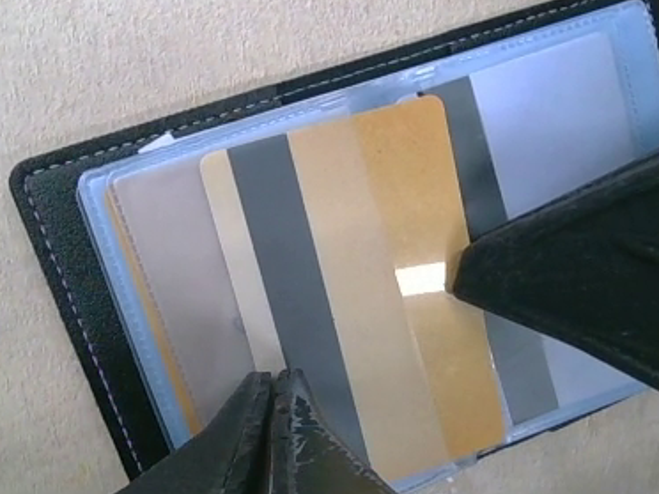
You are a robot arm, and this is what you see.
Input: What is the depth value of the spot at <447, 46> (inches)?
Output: 6.3 in
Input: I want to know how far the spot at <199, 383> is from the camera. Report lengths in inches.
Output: 5.9 in
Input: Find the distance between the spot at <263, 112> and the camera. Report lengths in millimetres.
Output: 150 mm
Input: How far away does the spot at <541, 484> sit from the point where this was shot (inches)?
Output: 7.3 in
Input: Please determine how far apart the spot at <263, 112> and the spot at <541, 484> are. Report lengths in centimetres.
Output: 12.2 cm
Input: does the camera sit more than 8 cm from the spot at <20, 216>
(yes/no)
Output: yes
